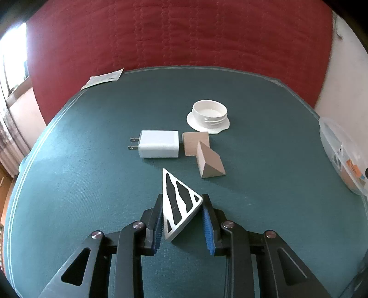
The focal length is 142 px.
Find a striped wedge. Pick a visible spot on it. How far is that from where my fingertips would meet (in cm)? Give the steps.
Where the fingertips would meet: pixel (184, 196), depth: about 13.1 cm
Striped wedge: pixel (179, 204), depth: about 9.9 cm
Forward = object depth - fingertip depth = 9.9 - 13.1 = -3.2 cm
Right of the fingertips: about -0.3 cm
Down from the fingertips: about -0.2 cm
Total distance = sqrt(forward^2 + right^2 + down^2) = sqrt((-3.2)^2 + (-0.3)^2 + (-0.2)^2) = 3.2 cm
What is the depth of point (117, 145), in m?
0.176
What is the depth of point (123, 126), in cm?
20.4
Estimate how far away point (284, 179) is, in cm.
14.6
